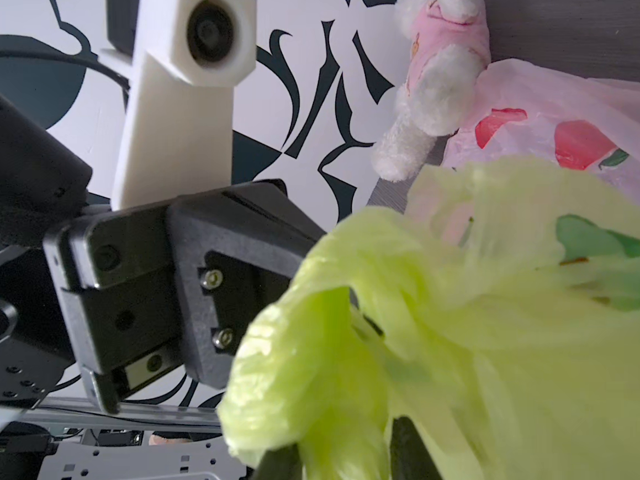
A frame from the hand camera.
The point at (207, 215) has a depth from the camera of 0.127 m.
Comparing the point at (451, 24) and the point at (14, 297), the more distant object is the point at (451, 24).
The point at (33, 101) sits 0.518 m from the camera.
Out of the point at (3, 38) and the point at (418, 425), closest to the camera is the point at (418, 425).
The camera is separated from the point at (75, 47) by 0.505 m.
The distance from the point at (207, 215) to the point at (451, 24) is 0.414 m.
